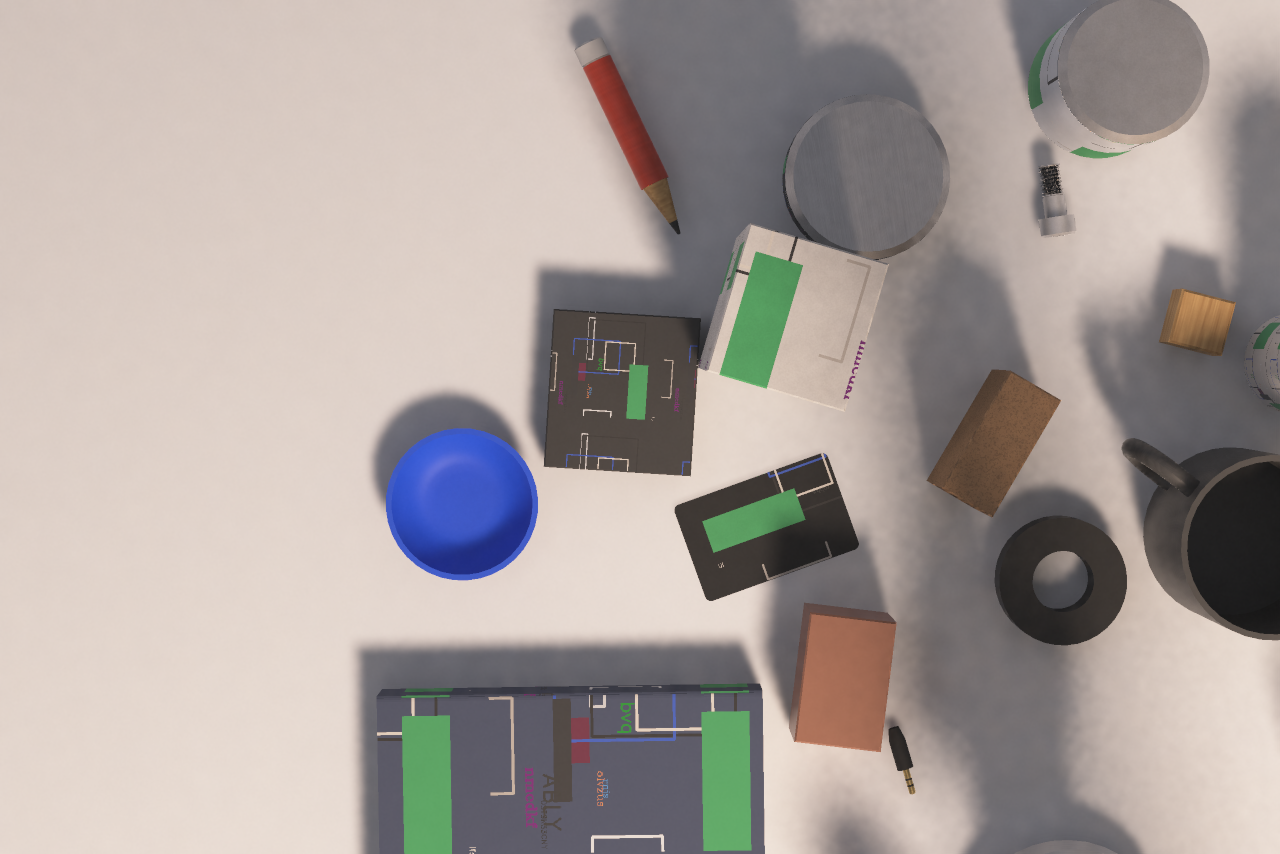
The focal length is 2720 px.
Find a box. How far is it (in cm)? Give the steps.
Location: (793, 316)
Opposite edges: (771, 389), (815, 242)
Apparent span = sqrt((815 - 771)^2 + (389 - 242)^2) = 153 px
Actual span ≈ 7.0 cm
Depth = focal length * actual span / apparent span = 2720 * 7.0 / 153 = 124.4 cm
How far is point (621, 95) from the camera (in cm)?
141.2
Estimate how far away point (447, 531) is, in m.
1.430
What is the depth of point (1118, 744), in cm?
143.8
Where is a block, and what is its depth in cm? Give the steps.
Location: (842, 677)
Opposite edges: (833, 746), (850, 608)
Apparent span = sqrt((850 - 833)^2 + (746 - 608)^2) = 139 px
Actual span ≈ 7.1 cm
Depth = focal length * actual span / apparent span = 2720 * 7.1 / 139 = 138.9 cm
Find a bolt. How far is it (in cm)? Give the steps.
Location: (1054, 205)
Opposite edges: (1048, 164), (1059, 235)
Apparent span = sqrt((1059 - 1048)^2 + (235 - 164)^2) = 72 px
Actual span ≈ 3.8 cm
Depth = focal length * actual span / apparent span = 2720 * 3.8 / 72 = 143.6 cm
